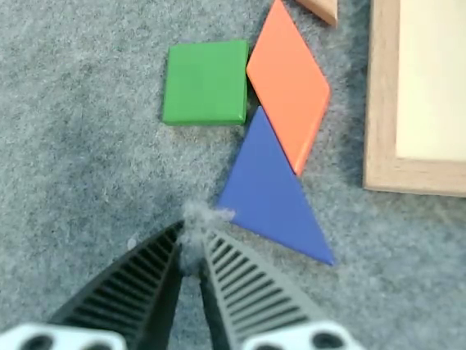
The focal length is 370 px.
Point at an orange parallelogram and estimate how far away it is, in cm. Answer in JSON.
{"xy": [290, 107], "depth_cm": 14.2}
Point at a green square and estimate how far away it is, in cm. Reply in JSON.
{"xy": [205, 83], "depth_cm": 15.6}
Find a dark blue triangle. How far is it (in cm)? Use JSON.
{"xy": [269, 197], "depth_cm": 13.8}
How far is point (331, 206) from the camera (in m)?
0.139
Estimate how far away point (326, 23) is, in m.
0.153
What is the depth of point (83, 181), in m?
0.179
